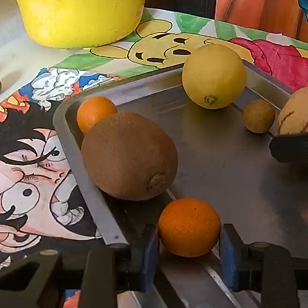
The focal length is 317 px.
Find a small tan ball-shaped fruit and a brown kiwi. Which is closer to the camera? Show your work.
Small tan ball-shaped fruit: at (259, 116), depth ≈ 24.5 cm
Brown kiwi: at (129, 156), depth ≈ 17.2 cm
Depths: 17.2 < 24.5
Answer: brown kiwi
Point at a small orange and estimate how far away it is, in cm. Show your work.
Position in the image: (189, 232)
Opposite edges: (183, 256), (195, 198)
Span in the image = √((195 - 183)² + (256 - 198)²) = 59 px
Actual span ≈ 3.0 cm
Depth = focal length · actual span / span in the image = 317 · 3.0 / 59 = 16.1 cm
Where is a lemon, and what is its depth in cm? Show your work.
Position in the image: (214, 75)
Opposite edges: (181, 75), (246, 78)
Span in the image = √((246 - 181)² + (78 - 75)²) = 65 px
Actual span ≈ 5.5 cm
Depth = focal length · actual span / span in the image = 317 · 5.5 / 65 = 26.8 cm
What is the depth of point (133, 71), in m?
0.338
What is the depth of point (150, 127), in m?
0.188
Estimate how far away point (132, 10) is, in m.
0.374
